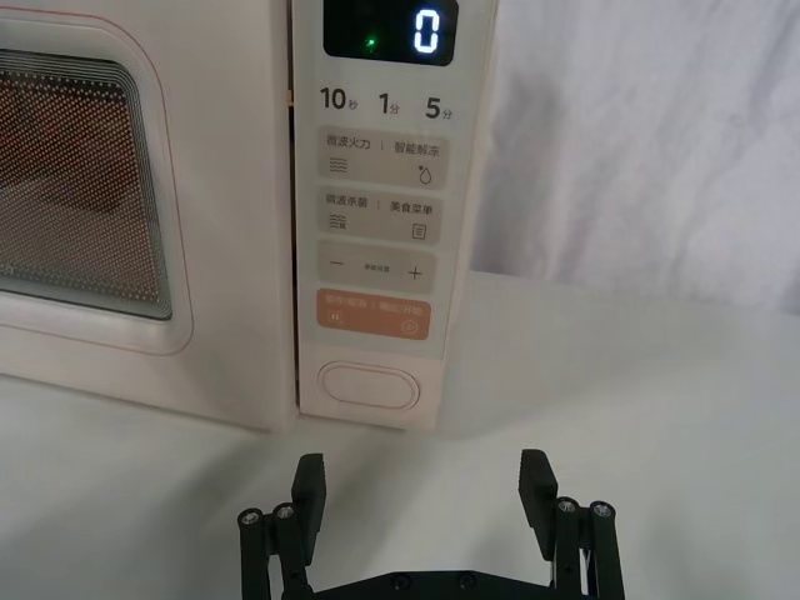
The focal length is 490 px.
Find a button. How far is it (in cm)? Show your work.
Location: (368, 386)
Endpoints: (319, 377), (419, 394)
Apparent span = sqrt((419 - 319)^2 + (394 - 377)^2) = 101 px
Physical span: about 5.7 cm
Distance from the camera = focal length * physical span / apparent span = 490 * 5.7 / 101 = 27.7 cm
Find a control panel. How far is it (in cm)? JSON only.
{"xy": [376, 226], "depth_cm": 23.1}
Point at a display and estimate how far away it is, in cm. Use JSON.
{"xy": [389, 30], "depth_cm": 19.3}
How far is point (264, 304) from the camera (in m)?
0.261
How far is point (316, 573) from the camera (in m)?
0.223
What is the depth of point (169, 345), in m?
0.284
